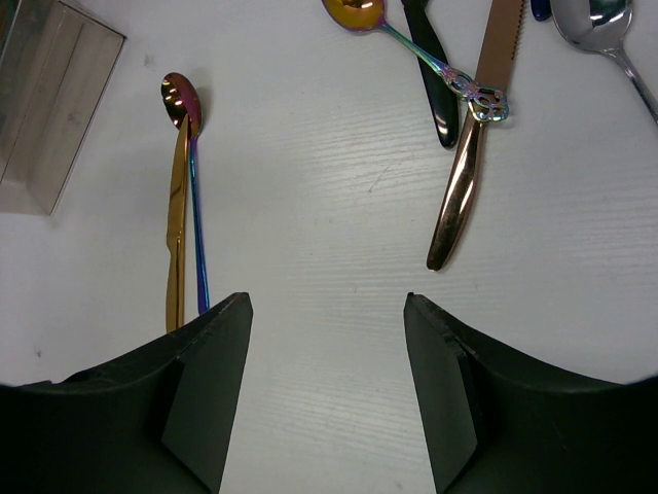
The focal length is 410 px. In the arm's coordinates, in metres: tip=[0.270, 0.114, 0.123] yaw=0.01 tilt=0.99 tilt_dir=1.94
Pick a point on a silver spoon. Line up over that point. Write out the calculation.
Silver spoon: pixel (592, 25)
Spot straight below the gripper: (419, 285)
Offset right in the picture ≈ 0.096 m
Offset up in the picture ≈ 0.136 m
Picture right, in the arm's axes = (cos(yaw), sin(yaw)) = (cos(0.01), sin(0.01)) = (1.000, 0.010)
Picture up, in the arm's axes = (-sin(yaw), cos(yaw)) = (-0.010, 1.000)
Move = offset right × picture right + offset up × picture up = 0.096 × (1.000, 0.010) + 0.136 × (-0.010, 1.000) = (0.095, 0.137) m
Goal = tip + move = (0.270, 0.114) + (0.095, 0.137) = (0.365, 0.251) m
Length of the move = √(0.095² + 0.137²) = 0.167 m
Lined up before the move (within 0.02 m)? 0.167 ≥ 0.02, so no
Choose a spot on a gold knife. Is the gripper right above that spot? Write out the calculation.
Gold knife: pixel (497, 54)
Spot straight below the gripper: (419, 285)
Offset right in the picture ≈ 0.049 m
Offset up in the picture ≈ 0.137 m
Picture right, in the arm's axes = (cos(yaw), sin(yaw)) = (cos(0.01), sin(0.01)) = (1.000, 0.010)
Picture up, in the arm's axes = (-sin(yaw), cos(yaw)) = (-0.010, 1.000)
Move = offset right × picture right + offset up × picture up = 0.049 × (1.000, 0.010) + 0.137 × (-0.010, 1.000) = (0.048, 0.137) m
Goal = tip + move = (0.270, 0.114) + (0.048, 0.137) = (0.318, 0.251) m
Length of the move = √(0.048² + 0.137²) = 0.145 m
Lined up (within 0.02 m)? 0.145 ≥ 0.02, so no
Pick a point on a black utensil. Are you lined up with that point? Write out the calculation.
Black utensil: pixel (442, 98)
Spot straight below the gripper: (419, 285)
Offset right in the picture ≈ 0.018 m
Offset up in the picture ≈ 0.116 m
Picture right, in the arm's axes = (cos(yaw), sin(yaw)) = (cos(0.01), sin(0.01)) = (1.000, 0.010)
Picture up, in the arm's axes = (-sin(yaw), cos(yaw)) = (-0.010, 1.000)
Move = offset right × picture right + offset up × picture up = 0.018 × (1.000, 0.010) + 0.116 × (-0.010, 1.000) = (0.017, 0.116) m
Goal = tip + move = (0.270, 0.114) + (0.017, 0.116) = (0.287, 0.230) m
Length of the move = √(0.017² + 0.116²) = 0.117 m
Lined up (within 0.02 m)? 0.117 ≥ 0.02, so no
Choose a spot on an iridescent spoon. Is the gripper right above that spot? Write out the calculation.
Iridescent spoon: pixel (362, 15)
Spot straight below the gripper: (419, 285)
Offset right in the picture ≈ -0.032 m
Offset up in the picture ≈ 0.180 m
Picture right, in the arm's axes = (cos(yaw), sin(yaw)) = (cos(0.01), sin(0.01)) = (1.000, 0.010)
Picture up, in the arm's axes = (-sin(yaw), cos(yaw)) = (-0.010, 1.000)
Move = offset right × picture right + offset up × picture up = -0.032 × (1.000, 0.010) + 0.180 × (-0.010, 1.000) = (-0.034, 0.180) m
Goal = tip + move = (0.270, 0.114) + (-0.034, 0.180) = (0.236, 0.294) m
Length of the move = √((-0.034)² + 0.180²) = 0.183 m
Lined up (within 0.02 m)? 0.183 ≥ 0.02, so no
